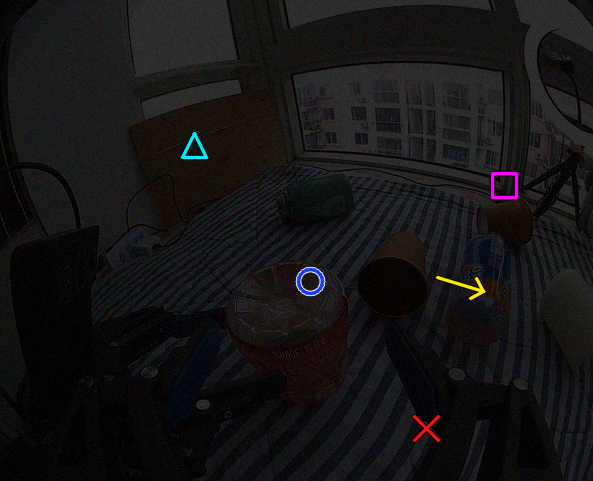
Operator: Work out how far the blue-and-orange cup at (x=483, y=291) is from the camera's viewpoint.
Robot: Its depth is about 16.6cm.
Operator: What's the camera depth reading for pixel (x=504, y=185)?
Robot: Around 43.9cm.
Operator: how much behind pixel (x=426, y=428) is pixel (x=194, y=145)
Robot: Pixel (x=194, y=145) is farther by 43.2cm.
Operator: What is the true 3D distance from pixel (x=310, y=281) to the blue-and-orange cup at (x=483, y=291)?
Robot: It's about 15.3cm.
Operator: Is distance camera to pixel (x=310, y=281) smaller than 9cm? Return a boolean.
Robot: False
